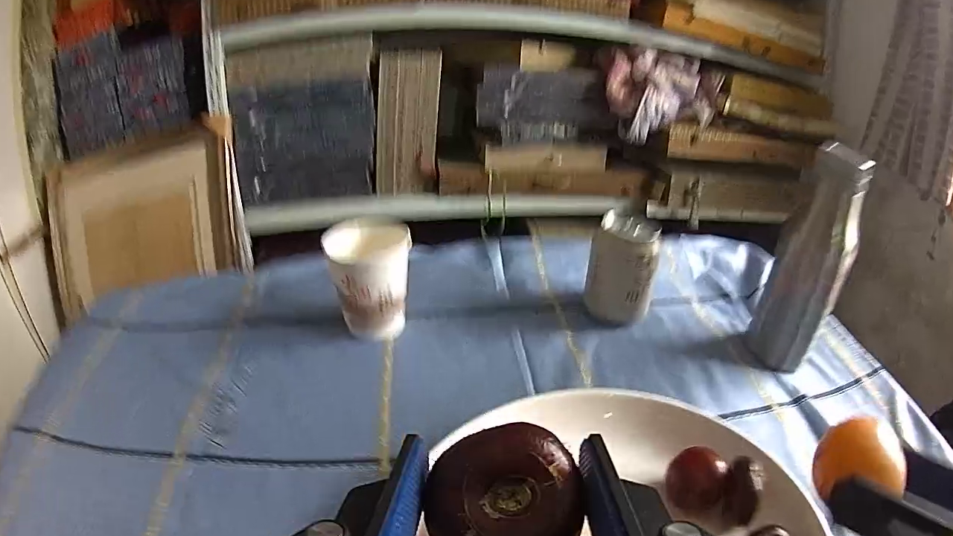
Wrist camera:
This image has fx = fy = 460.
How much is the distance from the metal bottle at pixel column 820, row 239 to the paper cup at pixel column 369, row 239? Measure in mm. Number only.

383

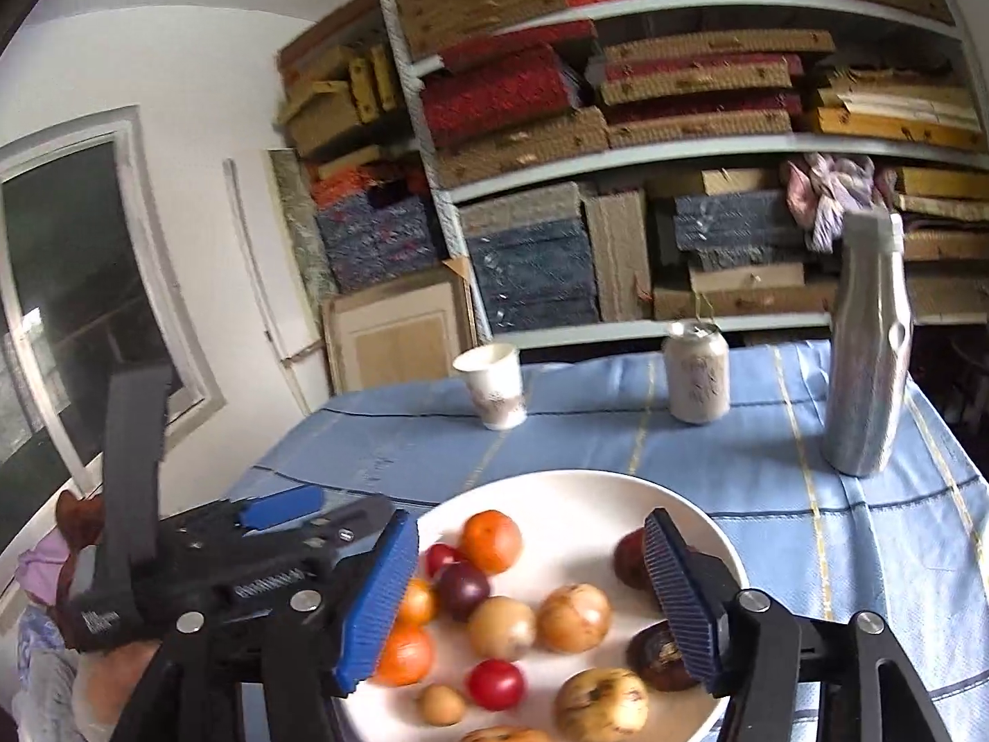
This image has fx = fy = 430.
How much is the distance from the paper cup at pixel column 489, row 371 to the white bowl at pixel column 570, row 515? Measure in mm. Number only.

194

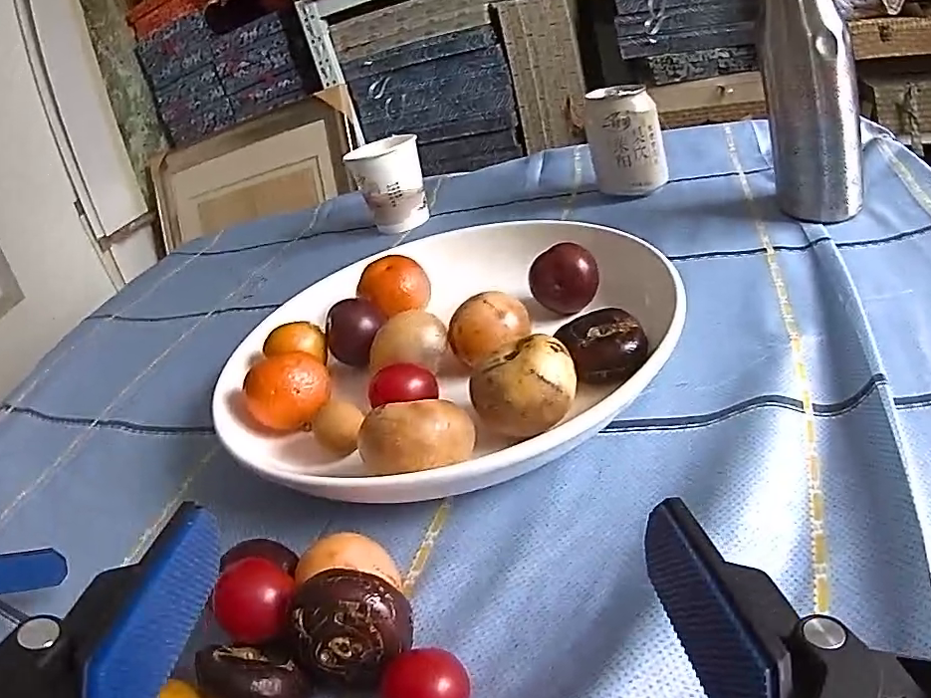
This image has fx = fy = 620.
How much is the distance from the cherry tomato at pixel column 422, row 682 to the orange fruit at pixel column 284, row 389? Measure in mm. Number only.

171

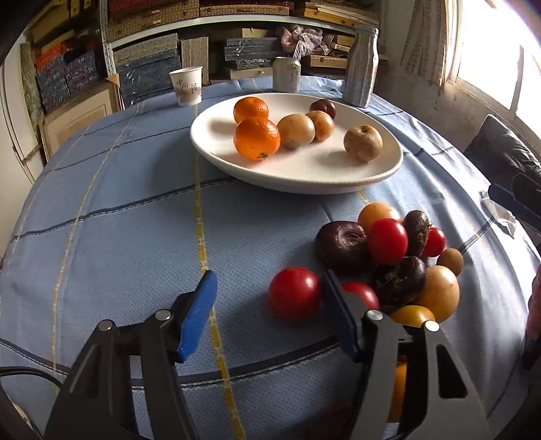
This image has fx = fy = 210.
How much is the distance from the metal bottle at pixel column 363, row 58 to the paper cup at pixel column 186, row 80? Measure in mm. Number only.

376

